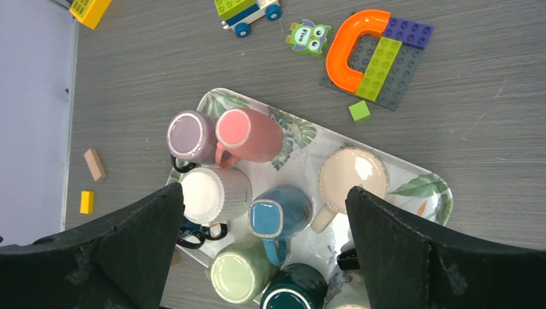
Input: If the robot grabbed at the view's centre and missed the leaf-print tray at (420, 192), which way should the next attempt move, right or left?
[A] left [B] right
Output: [B] right
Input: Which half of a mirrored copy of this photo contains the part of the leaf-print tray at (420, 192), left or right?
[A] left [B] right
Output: [A] left
